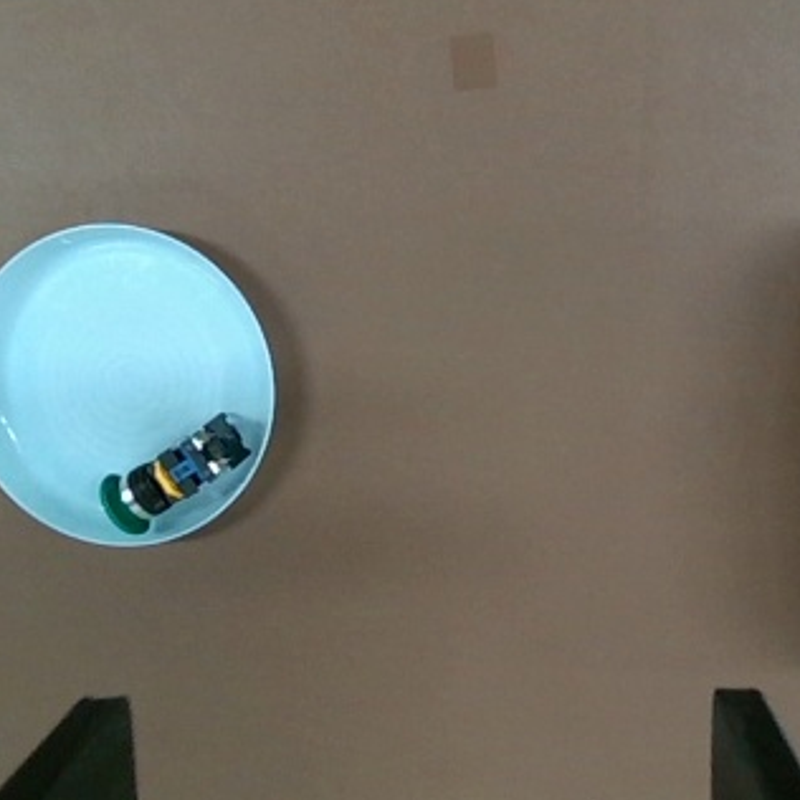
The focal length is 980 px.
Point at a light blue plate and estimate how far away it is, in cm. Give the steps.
Location: (110, 343)
Edges: (117, 226), (117, 545)
Apparent size = 545 − 226 = 319 px
Physical size ≈ 18.2 cm
Distance from the camera = focal length × physical size / apparent size = 980 × 18.2 / 319 = 55.9 cm
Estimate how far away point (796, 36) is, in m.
0.516
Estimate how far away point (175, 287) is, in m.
0.557
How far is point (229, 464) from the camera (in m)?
0.539
